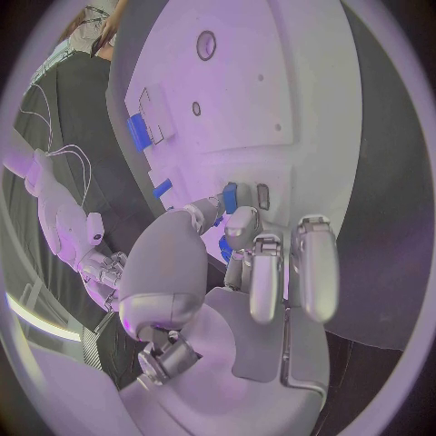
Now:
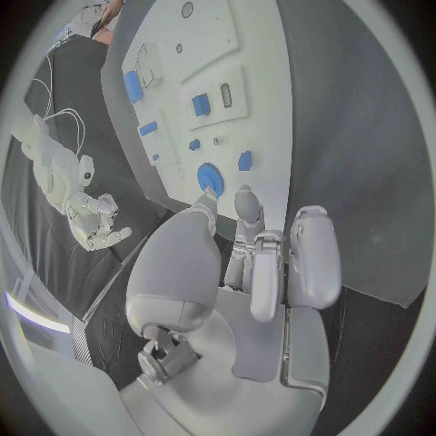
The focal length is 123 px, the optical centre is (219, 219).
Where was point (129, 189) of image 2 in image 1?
[141, 209]
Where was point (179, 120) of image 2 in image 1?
[200, 190]
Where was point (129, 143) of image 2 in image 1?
[140, 176]
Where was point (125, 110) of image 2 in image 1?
[134, 146]
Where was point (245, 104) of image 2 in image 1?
[289, 218]
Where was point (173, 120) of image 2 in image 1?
[193, 187]
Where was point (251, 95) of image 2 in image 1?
[296, 206]
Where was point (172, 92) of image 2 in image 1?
[189, 157]
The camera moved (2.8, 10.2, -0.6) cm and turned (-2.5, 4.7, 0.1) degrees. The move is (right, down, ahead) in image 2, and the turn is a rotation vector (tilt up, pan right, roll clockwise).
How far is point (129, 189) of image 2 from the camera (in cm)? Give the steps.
Match in image 1: (141, 209)
Lens distortion: too large to triangulate
Estimated depth ≈ 91.1 cm
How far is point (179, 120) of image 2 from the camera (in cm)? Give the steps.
Match in image 1: (200, 190)
Lens distortion: too large to triangulate
Estimated depth ≈ 19.4 cm
